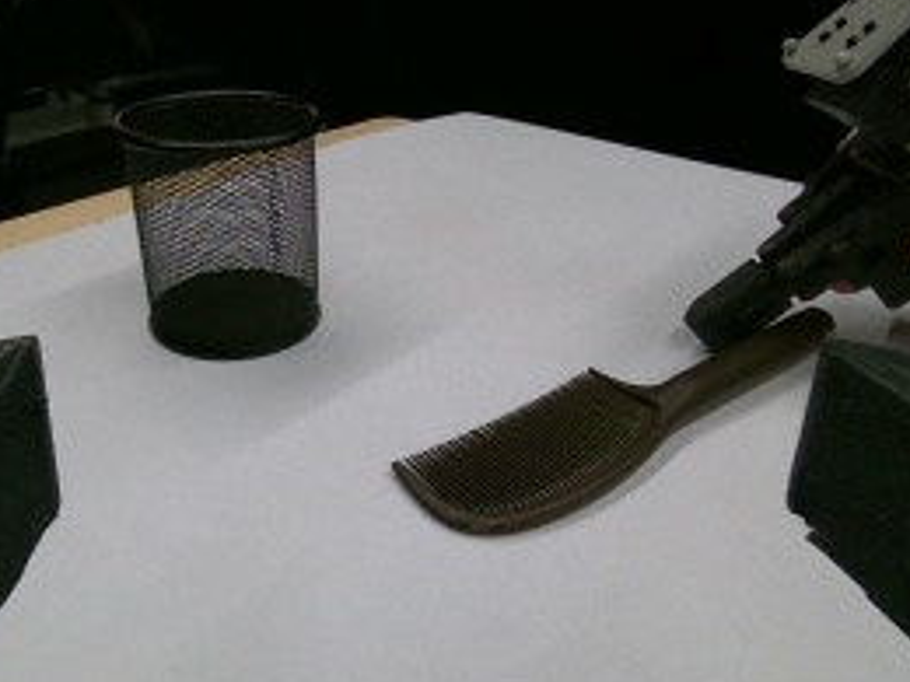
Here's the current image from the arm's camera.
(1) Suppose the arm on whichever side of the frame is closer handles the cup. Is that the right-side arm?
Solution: No
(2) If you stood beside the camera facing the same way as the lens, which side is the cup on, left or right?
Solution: Left
